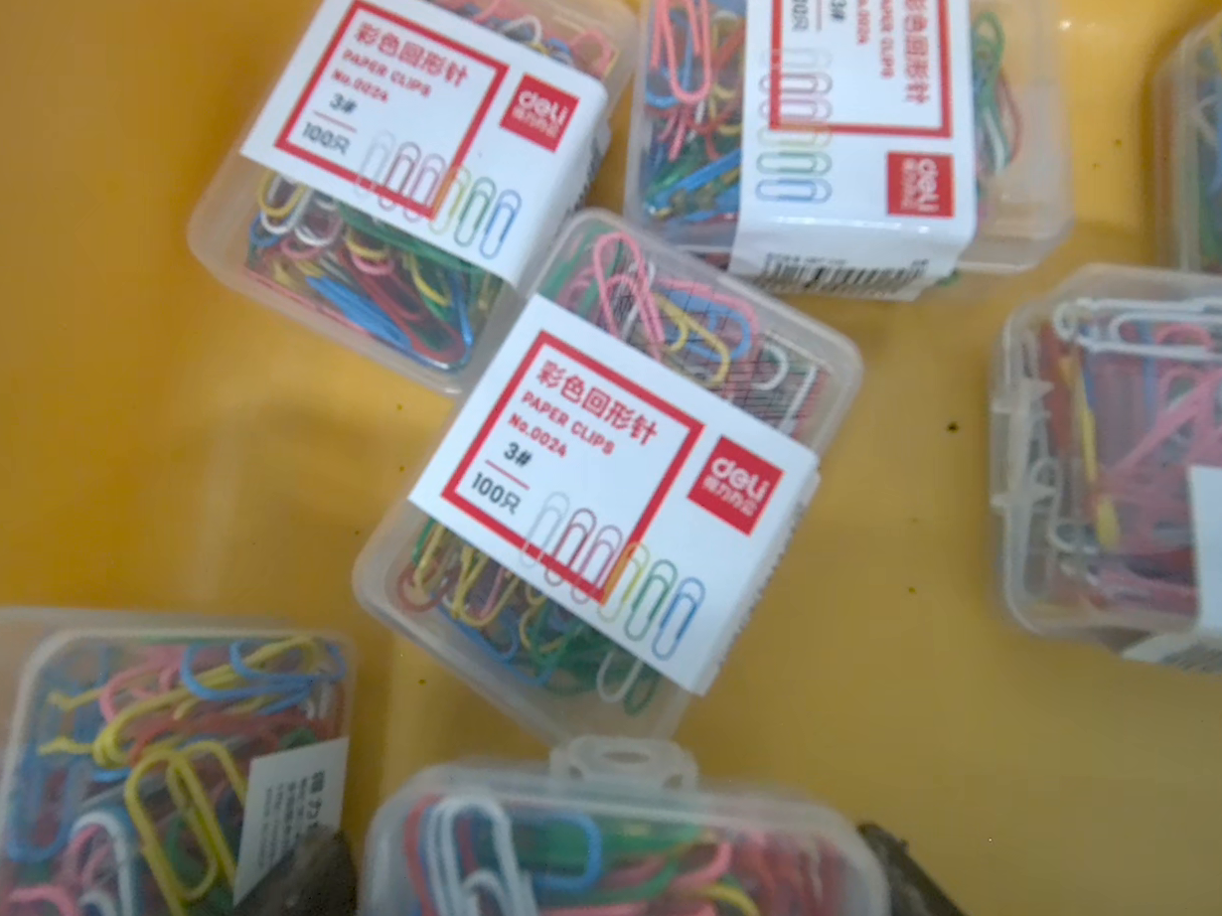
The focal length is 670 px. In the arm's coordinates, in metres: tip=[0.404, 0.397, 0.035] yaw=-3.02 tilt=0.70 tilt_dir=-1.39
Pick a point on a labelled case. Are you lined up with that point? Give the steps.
Labelled case: at (49, 875)
Going straight down, the gripper lands at: (599, 860)
Gap right in the picture ≈ -0.060 m
Gap up in the picture ≈ 0.004 m
Picture right, in the arm's axes = (cos(yaw), sin(yaw)) = (cos(-3.02), sin(-3.02)) = (-0.993, -0.121)
Picture up, in the arm's axes = (-sin(yaw), cos(yaw)) = (0.121, -0.993)
Move = gap right × picture right + gap up × picture up = -0.060 × (-0.993, -0.121) + 0.004 × (0.121, -0.993) = (0.060, 0.003) m
New position = tip + move = (0.404, 0.397) + (0.060, 0.003) = (0.464, 0.400) m
Distance to move = √(0.060² + 0.003²) = 0.060 m
Lined up (within 0.02 m)? 0.060 ≥ 0.02, so no
